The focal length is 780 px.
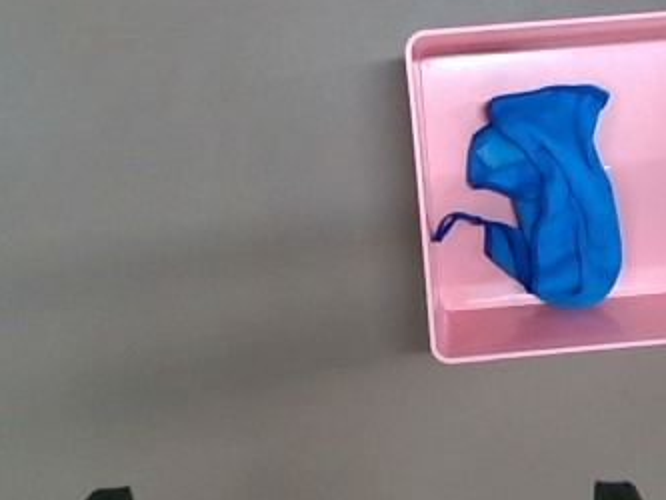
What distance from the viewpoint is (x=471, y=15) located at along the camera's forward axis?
0.613 metres

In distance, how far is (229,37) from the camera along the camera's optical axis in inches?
25.08

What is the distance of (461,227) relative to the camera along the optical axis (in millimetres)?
651

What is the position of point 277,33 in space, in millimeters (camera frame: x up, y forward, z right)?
(177, 632, -44)

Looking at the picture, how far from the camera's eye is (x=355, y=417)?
2.272 feet

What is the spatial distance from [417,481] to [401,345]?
12.8cm

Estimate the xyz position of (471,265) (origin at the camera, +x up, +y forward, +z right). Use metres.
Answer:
(-0.013, 0.657, 0.119)

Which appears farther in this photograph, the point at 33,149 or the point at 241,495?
the point at 241,495

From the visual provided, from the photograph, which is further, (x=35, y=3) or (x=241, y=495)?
(x=241, y=495)

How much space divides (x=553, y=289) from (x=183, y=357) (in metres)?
0.324

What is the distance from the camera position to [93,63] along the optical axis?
0.653 metres

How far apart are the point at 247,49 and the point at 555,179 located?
27.2 cm

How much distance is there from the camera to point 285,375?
0.691m

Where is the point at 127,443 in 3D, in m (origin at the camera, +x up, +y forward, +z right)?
(-0.171, 0.718, -0.181)

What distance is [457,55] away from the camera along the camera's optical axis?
622mm

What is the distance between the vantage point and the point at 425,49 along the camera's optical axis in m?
0.586

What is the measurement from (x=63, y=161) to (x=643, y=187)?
48.8 cm

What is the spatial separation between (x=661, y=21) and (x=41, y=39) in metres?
0.491

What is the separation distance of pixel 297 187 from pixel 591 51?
26.8cm

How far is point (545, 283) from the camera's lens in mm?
620

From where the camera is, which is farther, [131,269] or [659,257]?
[131,269]
